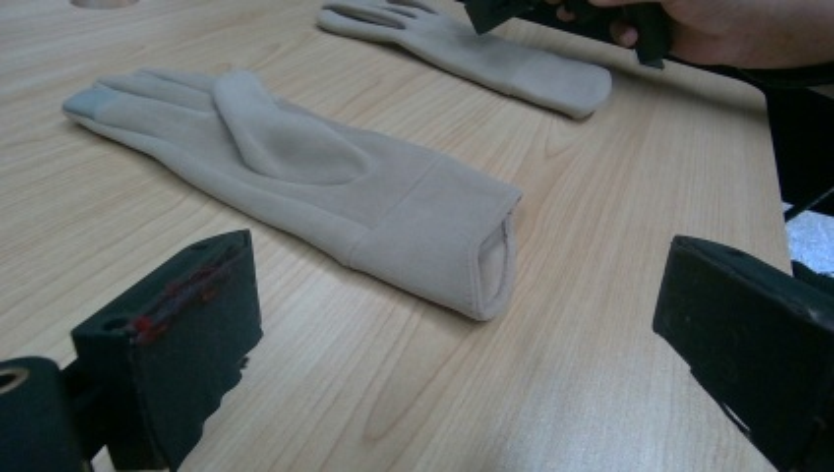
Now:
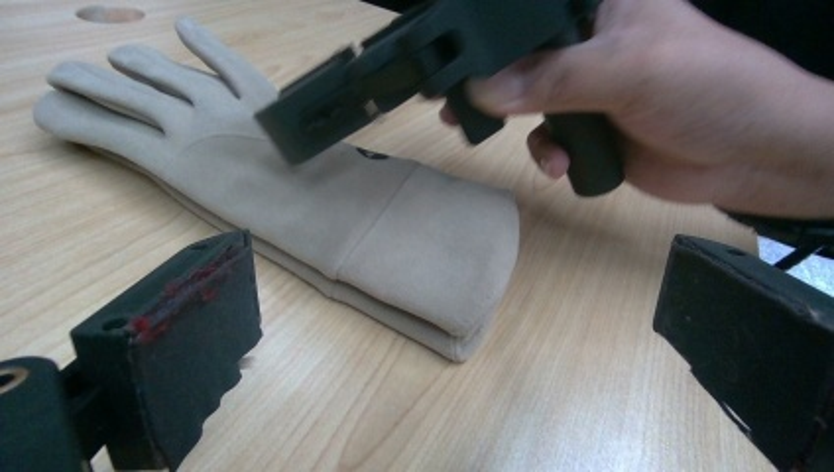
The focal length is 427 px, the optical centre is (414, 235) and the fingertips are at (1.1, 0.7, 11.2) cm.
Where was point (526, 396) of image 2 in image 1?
[549, 362]
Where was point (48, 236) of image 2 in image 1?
[58, 223]
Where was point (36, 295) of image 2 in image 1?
[51, 281]
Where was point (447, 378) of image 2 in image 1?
[468, 346]
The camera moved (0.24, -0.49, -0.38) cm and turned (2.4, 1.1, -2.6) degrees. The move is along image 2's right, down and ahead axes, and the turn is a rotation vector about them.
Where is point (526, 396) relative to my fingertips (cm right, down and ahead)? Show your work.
Same point in image 1: (549, 362)
Lens distortion: small
Without the rotation = (549, 362) rotated by (-2.4, -1.1, 2.6) degrees = (535, 387)
Parallax in x = 535 - 526 = 9 px, too small to triangulate
Depth ≈ 15.1 cm
Right of the camera = (x - centre x) × depth / focal length = (526 - 414) × 15.1 / 427 = 4.0 cm
Down from the camera = (y - centre y) × depth / focal length = (396 - 235) × 15.1 / 427 = 5.7 cm
Offset = (right, down, depth) - fingertips = (4.0, 5.7, 15.1) - (1.1, 0.7, 11.2) = (2.9, 5.0, 3.9) cm
Between the fingers? no
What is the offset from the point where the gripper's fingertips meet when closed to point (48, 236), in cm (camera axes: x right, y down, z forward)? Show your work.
Same point in image 1: (58, 223)
Lens distortion: small
Without the rotation = (58, 223) rotated by (-2.4, -1.1, 2.6) degrees = (45, 224)
Parallax in y = 224 - 236 = -12 px
Pixels from centre = 224 - 235 = -11 px
Depth = (focal length × move down - pixels from centre × move ahead) / parallax = (427 × (-0.49) - (-11) × (-0.38)) / (-12) = (-209.23 - 4.18) / (-12) = -213.41 / (-12) = 17.8 cm
Right of the camera ≈ -15.5 cm
Down from the camera ≈ 0.1 cm
Offset = (right, down, depth) - fingertips = (-15.5, 0.1, 17.8) - (1.1, 0.7, 11.2) = (-16.6, -0.6, 6.6) cm
Between the fingers? no
